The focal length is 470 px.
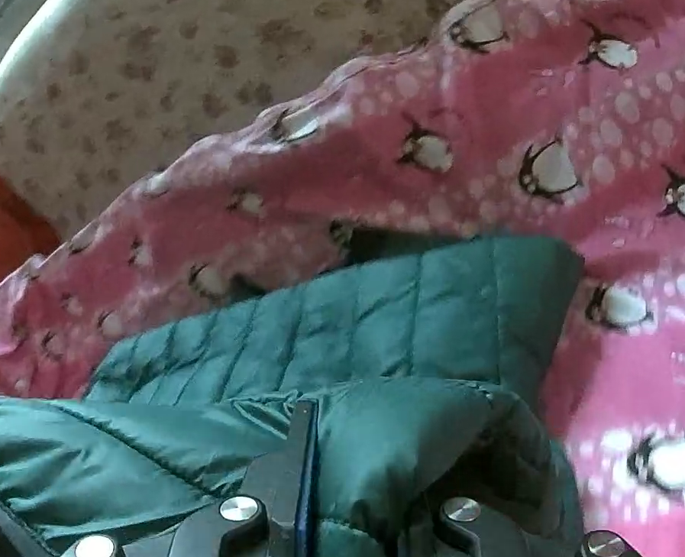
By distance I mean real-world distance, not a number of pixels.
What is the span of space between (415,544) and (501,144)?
34.9 centimetres

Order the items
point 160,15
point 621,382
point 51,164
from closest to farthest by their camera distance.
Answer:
1. point 621,382
2. point 160,15
3. point 51,164

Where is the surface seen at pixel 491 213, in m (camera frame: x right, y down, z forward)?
(0.125, -0.055, 0.382)

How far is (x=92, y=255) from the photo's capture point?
58.0cm

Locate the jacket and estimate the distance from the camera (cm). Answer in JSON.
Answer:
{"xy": [334, 322], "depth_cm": 34.0}

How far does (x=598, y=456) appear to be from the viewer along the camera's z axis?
230 mm

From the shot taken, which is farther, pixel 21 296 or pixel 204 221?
pixel 21 296

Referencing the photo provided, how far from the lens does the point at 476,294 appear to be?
0.957ft

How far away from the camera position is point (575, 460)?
23.6 cm

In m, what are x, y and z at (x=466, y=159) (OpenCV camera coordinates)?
(0.104, -0.100, 0.376)

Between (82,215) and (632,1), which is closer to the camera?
(632,1)

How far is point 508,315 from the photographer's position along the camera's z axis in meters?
0.275

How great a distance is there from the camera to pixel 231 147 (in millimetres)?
436

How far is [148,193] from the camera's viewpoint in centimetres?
49.9

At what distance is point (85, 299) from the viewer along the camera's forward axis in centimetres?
61.9

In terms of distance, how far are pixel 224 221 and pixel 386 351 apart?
27.2 cm

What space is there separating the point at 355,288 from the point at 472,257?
9.0 cm

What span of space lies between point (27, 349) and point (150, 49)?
0.503 meters
